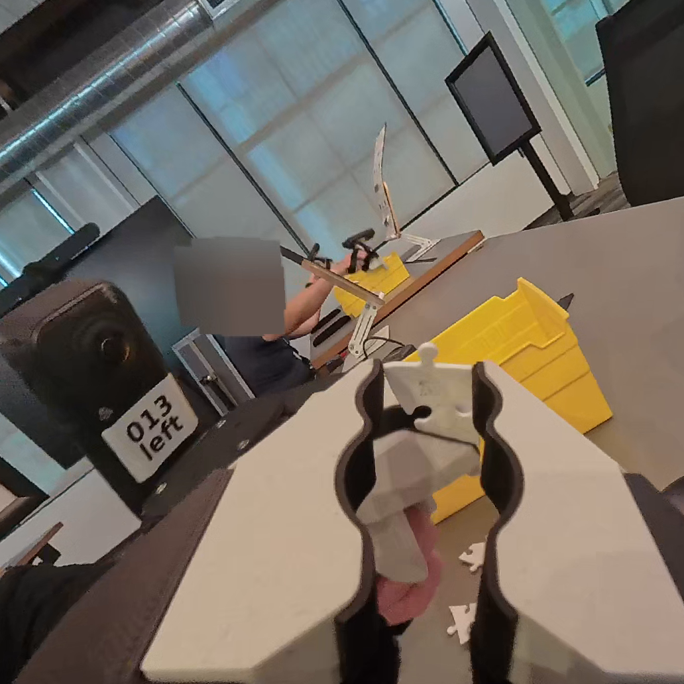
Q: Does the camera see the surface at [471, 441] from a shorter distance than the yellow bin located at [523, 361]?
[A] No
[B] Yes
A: B
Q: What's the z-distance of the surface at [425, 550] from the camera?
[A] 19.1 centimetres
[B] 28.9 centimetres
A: A
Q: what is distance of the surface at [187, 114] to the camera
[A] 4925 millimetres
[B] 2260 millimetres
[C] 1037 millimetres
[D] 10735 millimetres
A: A
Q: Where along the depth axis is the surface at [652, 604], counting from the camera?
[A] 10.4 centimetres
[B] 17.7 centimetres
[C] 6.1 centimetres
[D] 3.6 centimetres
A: C
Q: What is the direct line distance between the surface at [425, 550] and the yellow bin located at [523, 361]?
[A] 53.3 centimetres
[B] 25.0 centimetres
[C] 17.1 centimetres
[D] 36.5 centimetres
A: B
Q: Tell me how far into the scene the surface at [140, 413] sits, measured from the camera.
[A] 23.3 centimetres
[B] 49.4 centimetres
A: A
